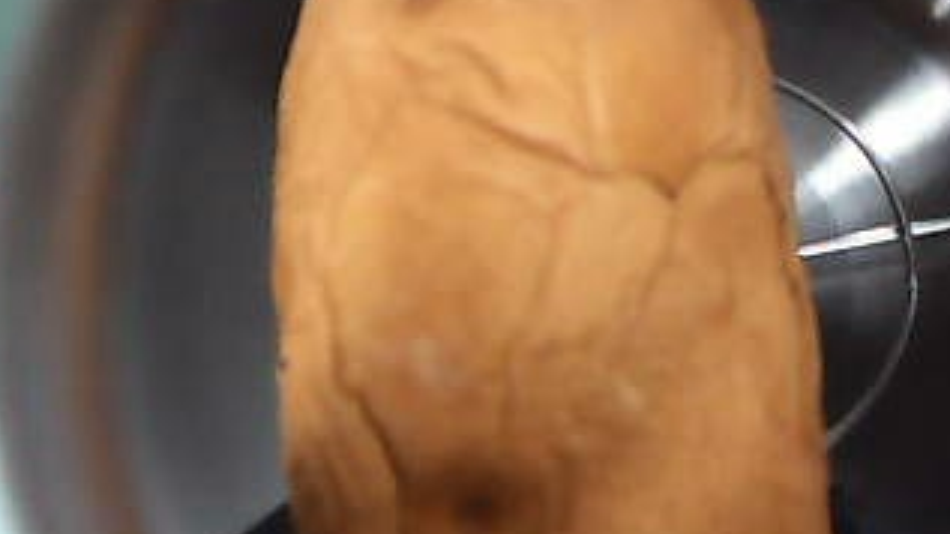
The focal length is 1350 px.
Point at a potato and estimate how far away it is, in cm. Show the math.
Pixel: (546, 433)
Endpoints: (279, 425), (820, 380)
Apparent size = √((820 − 279)² + (425 − 380)²) = 543 px
Real size ≈ 4.3 cm
Depth = focal length × real size ÷ apparent size = 1350 × 4.3 ÷ 543 = 10.7 cm
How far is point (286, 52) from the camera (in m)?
0.171
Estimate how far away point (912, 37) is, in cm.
18.8
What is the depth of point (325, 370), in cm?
10.4
